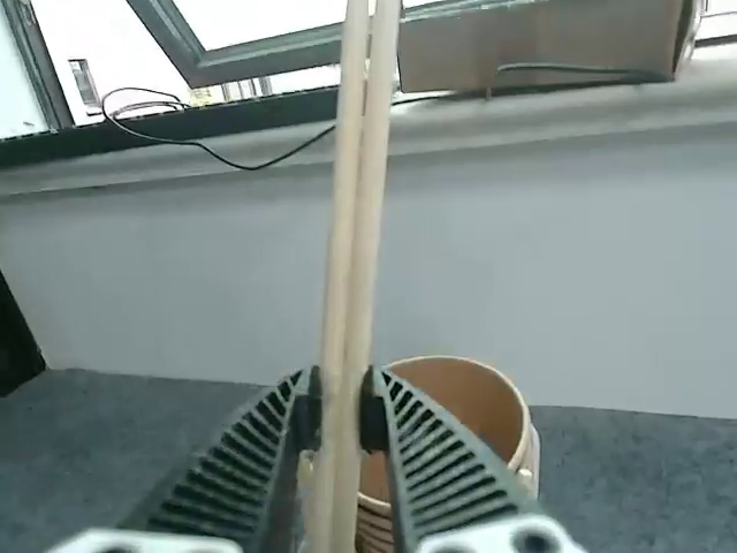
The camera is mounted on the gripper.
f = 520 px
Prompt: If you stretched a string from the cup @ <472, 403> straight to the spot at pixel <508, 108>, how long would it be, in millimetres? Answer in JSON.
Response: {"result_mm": 214}

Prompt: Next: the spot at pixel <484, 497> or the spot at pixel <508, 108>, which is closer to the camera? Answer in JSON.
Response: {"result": "spot at pixel <484, 497>"}

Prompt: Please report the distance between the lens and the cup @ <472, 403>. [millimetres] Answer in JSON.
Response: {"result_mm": 226}

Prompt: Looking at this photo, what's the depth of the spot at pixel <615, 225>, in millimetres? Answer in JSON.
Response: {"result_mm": 376}

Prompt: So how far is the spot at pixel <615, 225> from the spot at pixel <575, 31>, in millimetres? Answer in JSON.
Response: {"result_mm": 135}

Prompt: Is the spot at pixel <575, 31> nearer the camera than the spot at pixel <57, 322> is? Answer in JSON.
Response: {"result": true}

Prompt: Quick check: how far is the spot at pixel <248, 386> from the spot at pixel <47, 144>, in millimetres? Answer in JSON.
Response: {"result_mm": 329}

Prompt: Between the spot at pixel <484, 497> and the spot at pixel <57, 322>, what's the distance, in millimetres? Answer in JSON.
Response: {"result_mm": 728}

